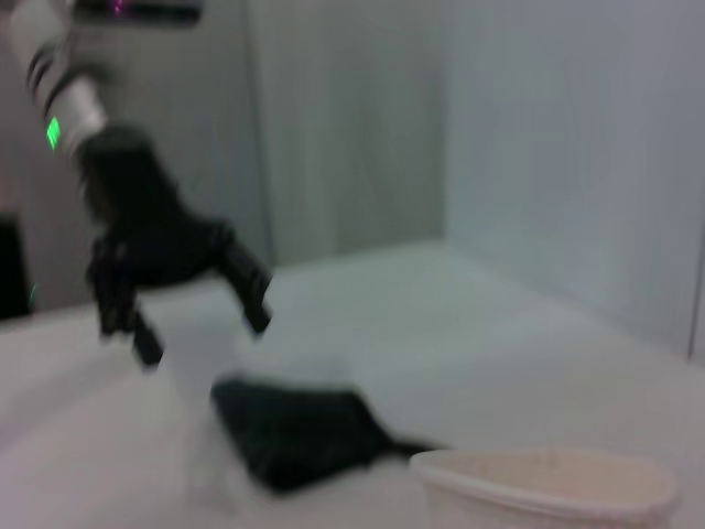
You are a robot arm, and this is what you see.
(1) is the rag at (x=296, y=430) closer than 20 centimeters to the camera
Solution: No
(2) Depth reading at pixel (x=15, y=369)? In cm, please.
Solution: Approximately 59.2 centimeters
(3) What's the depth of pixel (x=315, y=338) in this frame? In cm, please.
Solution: Approximately 61.3 centimeters
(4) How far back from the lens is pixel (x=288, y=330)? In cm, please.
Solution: Approximately 63.4 centimeters
